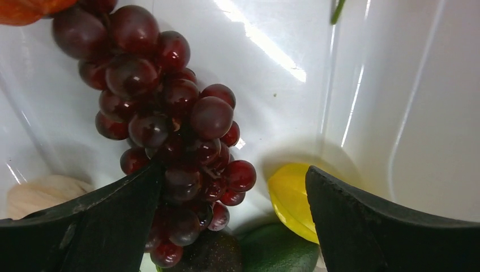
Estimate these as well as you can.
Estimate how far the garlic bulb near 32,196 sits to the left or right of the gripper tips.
Something like 13.4 centimetres left.

